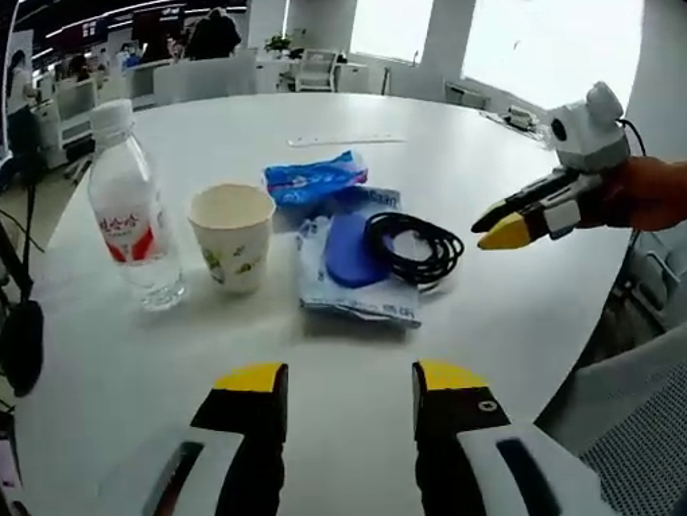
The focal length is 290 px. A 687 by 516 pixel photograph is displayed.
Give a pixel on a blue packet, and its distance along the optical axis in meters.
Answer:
(317, 181), 0.354 meters

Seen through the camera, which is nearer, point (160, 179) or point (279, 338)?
point (279, 338)

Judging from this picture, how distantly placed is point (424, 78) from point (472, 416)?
3.63 metres

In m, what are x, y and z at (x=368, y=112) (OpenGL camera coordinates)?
(0.080, 0.474, -0.844)

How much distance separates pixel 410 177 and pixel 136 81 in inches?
98.25

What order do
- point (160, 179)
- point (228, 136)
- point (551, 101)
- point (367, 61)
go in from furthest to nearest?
point (367, 61)
point (551, 101)
point (228, 136)
point (160, 179)

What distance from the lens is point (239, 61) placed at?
0.90 metres

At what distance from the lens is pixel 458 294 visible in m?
0.28

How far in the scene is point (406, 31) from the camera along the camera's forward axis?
2.83 metres

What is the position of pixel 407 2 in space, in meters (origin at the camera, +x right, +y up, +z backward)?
(0.837, 3.388, -2.568)

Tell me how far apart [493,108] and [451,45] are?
91.9 centimetres

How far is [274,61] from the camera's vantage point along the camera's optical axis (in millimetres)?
2709

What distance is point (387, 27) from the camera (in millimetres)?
3045

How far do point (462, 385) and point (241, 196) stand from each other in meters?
0.22

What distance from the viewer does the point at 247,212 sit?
0.24 meters

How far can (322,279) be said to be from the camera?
264 mm

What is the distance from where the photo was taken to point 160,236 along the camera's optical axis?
180 mm

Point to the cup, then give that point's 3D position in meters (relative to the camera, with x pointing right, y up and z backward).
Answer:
(231,235), at (-0.082, 0.016, -0.196)

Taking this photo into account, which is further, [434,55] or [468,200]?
[434,55]
